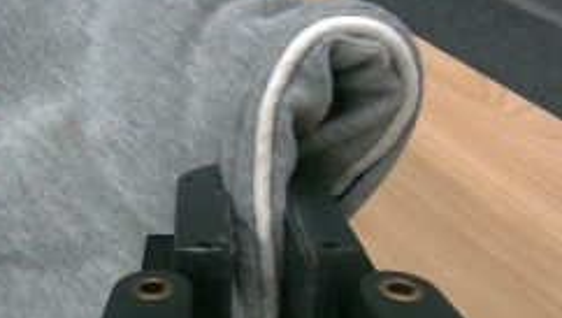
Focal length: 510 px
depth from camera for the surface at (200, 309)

approx. 7.2 cm

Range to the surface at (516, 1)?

approx. 148.5 cm

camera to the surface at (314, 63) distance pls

approx. 9.1 cm

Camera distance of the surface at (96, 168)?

approx. 11.6 cm

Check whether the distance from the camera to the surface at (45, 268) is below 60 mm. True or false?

false

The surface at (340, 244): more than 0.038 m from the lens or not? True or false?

true

